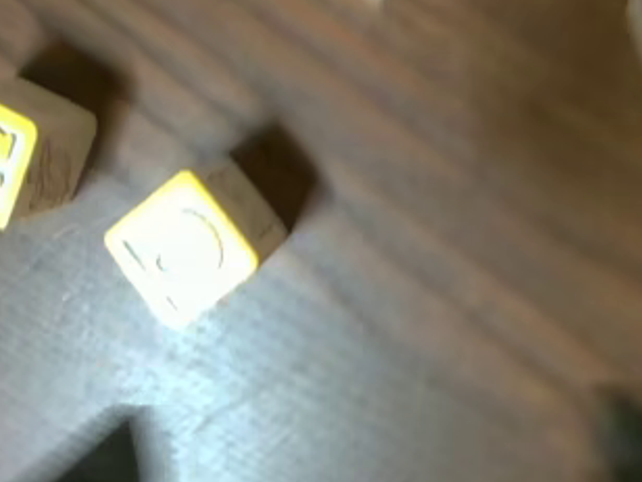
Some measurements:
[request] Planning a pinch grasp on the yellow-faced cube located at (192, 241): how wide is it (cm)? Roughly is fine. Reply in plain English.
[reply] In reality, the yellow-faced cube located at (192, 241) is 4 centimeters wide.
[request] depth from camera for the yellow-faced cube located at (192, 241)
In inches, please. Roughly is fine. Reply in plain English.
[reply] The depth of the yellow-faced cube located at (192, 241) is 6 inches.
